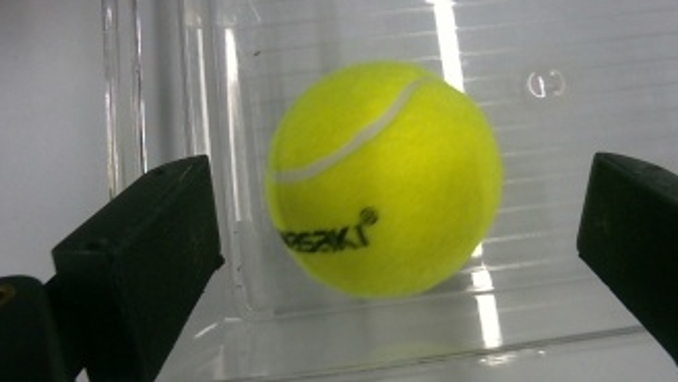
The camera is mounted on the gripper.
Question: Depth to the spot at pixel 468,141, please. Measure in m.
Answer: Its depth is about 0.097 meters.

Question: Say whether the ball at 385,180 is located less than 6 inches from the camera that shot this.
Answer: Yes.

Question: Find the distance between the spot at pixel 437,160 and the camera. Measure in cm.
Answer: Close to 9.3 centimeters.

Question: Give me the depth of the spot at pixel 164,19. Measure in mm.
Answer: 188 millimeters, roughly.

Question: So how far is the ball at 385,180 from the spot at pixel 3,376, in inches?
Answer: Estimated: 2.6 inches.

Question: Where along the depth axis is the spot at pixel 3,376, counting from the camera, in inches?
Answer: Close to 2.0 inches.

